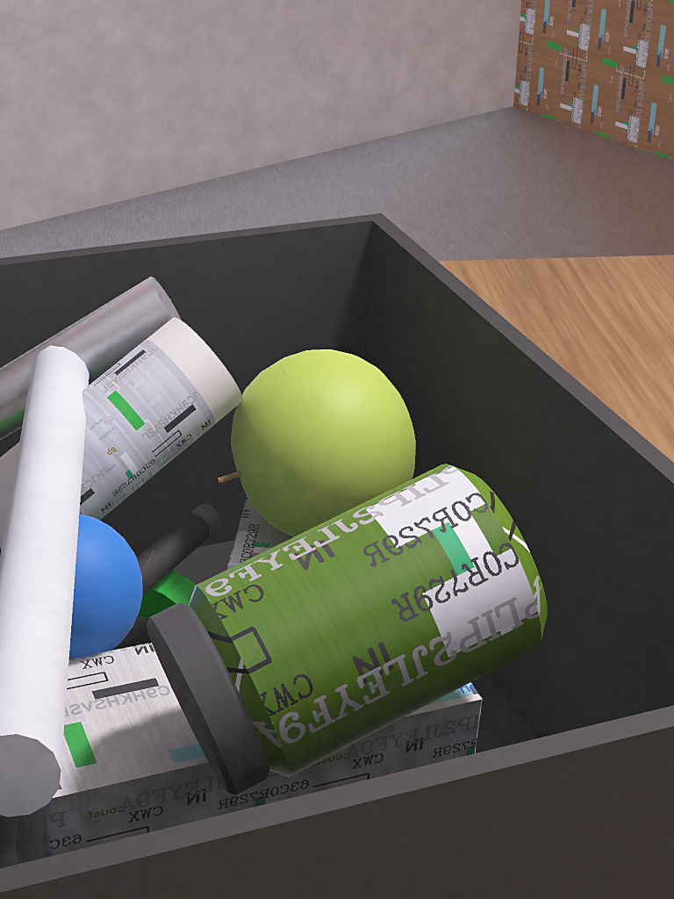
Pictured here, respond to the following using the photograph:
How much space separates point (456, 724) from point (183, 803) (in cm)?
10.3

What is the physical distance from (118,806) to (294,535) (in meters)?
0.177

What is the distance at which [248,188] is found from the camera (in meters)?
3.481

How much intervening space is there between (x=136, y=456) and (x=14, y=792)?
0.257m

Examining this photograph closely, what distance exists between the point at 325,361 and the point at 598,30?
3.261 m

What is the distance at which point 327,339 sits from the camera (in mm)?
830

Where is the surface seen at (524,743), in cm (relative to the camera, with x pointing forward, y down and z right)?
(45.7, 8.0, 5.1)

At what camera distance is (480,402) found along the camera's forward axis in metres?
0.726

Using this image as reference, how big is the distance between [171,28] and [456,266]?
7.405 feet

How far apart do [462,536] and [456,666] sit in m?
0.042

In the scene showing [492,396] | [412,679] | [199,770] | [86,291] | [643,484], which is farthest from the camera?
[86,291]

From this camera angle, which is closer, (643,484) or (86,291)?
(643,484)

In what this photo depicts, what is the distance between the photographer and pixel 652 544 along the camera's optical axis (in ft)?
1.992

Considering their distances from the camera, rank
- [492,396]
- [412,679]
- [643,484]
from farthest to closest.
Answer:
[492,396]
[643,484]
[412,679]

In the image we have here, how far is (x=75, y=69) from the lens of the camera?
10.521 ft

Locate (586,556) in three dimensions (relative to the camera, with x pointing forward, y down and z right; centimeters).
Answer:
(65.6, 4.2, 9.8)

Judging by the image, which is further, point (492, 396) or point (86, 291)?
point (86, 291)

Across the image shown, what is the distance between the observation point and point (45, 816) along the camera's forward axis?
1.823 ft

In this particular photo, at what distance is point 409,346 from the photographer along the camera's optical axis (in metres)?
0.790

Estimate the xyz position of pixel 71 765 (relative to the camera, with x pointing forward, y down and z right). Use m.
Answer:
(0.559, 0.106, -0.089)

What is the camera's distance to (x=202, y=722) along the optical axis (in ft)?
1.680

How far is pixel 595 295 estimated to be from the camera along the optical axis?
46.01 inches
